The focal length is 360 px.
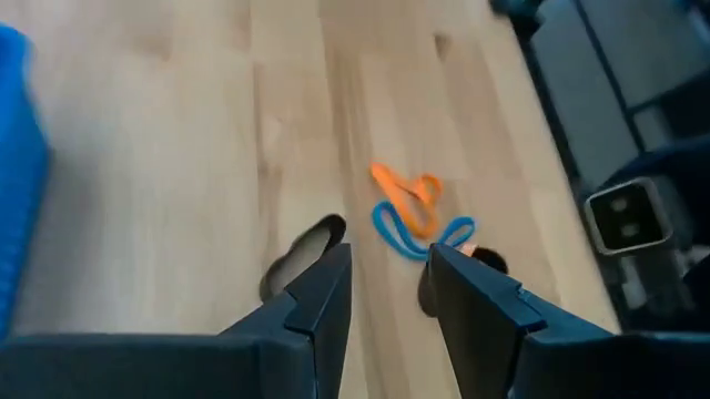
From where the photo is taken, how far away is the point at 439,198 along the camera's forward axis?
0.236m

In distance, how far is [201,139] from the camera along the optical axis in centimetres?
19.7

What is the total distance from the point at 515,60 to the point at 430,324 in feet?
0.822

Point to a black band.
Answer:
[302, 254]

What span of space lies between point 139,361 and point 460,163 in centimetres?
24.2

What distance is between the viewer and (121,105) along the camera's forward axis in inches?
7.43

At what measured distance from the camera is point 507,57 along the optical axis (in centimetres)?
31.9

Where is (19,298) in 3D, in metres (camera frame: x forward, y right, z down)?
(0.146, -0.139, 0.039)

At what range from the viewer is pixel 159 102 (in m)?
0.196

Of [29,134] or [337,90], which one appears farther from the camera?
[337,90]

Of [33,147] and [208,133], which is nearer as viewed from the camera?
[33,147]

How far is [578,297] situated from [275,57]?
260mm

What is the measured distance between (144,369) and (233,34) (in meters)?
0.238

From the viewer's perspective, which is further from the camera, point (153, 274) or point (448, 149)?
point (448, 149)

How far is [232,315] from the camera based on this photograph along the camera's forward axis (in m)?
0.170

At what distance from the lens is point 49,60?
0.607 feet

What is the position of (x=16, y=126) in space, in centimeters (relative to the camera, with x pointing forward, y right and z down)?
(13.0, -12.5, -2.8)

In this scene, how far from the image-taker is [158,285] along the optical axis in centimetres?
16.4
